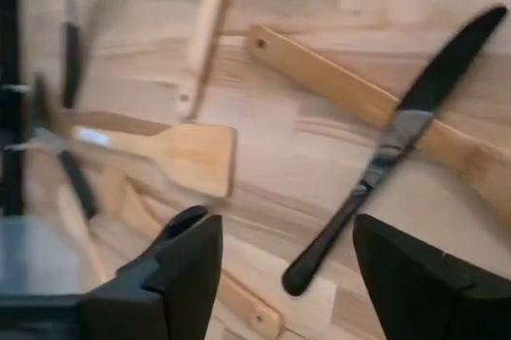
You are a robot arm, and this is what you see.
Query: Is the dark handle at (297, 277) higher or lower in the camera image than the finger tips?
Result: In the camera image, the dark handle at (297, 277) appears lower than the finger tips.
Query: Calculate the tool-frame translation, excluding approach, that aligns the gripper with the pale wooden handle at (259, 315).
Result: Move the gripper 1.4 cm to the left and 15.7 cm down.
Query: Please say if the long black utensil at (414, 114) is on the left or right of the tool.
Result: Right!
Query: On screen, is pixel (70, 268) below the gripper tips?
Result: Yes.
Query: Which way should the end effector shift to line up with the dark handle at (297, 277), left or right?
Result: From what I can see, right.
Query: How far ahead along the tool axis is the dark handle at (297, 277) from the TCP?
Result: Approximately 10.6 cm.
